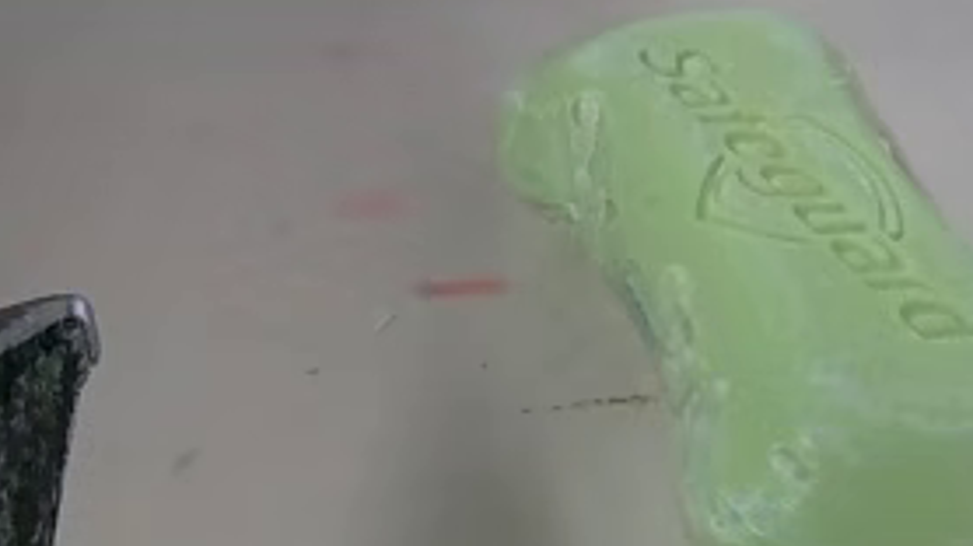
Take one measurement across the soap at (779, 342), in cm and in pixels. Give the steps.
Real span ~ 3.9 cm
Edge pixels: (667, 400), (969, 245)
Span in pixels = sqrt((969 - 667)**2 + (400 - 245)**2) = 339 px
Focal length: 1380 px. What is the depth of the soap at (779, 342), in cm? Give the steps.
Distance = focal length * real span / span in pixels = 1380 * 3.9 / 339 = 15.9 cm
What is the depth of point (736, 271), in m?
0.151
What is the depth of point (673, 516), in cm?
14.8
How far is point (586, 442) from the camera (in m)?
0.155
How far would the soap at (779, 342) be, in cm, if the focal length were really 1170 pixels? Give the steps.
Distance = focal length * real span / span in pixels = 1170 * 3.9 / 339 = 13.5 cm
